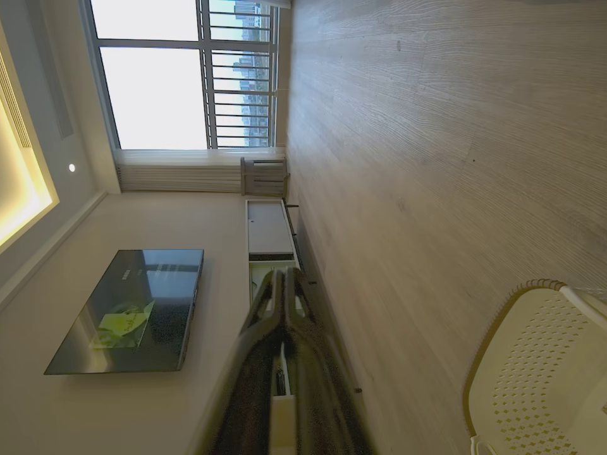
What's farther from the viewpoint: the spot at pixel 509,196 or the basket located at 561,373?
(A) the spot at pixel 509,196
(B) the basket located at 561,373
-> (A) the spot at pixel 509,196
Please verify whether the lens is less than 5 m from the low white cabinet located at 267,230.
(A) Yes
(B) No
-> (A) Yes
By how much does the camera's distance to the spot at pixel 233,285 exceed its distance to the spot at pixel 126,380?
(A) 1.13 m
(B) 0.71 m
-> (B) 0.71 m
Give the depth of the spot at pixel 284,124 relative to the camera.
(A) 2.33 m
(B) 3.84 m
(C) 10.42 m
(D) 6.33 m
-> (B) 3.84 m
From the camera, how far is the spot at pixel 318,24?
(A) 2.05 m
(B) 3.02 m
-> (A) 2.05 m
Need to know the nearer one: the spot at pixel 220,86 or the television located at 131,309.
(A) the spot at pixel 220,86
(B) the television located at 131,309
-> (B) the television located at 131,309
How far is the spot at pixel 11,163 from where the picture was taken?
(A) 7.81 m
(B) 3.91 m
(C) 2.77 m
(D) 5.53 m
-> (C) 2.77 m
